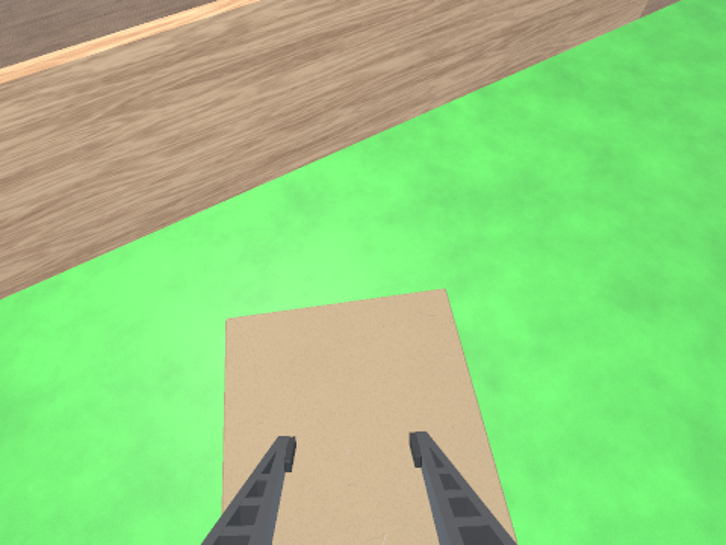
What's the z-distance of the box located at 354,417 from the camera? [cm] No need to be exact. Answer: 22 cm.
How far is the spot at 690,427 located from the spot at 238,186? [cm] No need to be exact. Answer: 48 cm.
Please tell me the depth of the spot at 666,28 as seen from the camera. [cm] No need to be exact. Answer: 54 cm.
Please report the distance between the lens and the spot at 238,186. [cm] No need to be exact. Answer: 50 cm.
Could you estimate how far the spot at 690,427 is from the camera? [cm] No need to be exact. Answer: 29 cm.
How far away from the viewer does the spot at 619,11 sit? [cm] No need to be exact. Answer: 64 cm.
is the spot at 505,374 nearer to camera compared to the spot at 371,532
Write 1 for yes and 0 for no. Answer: 0
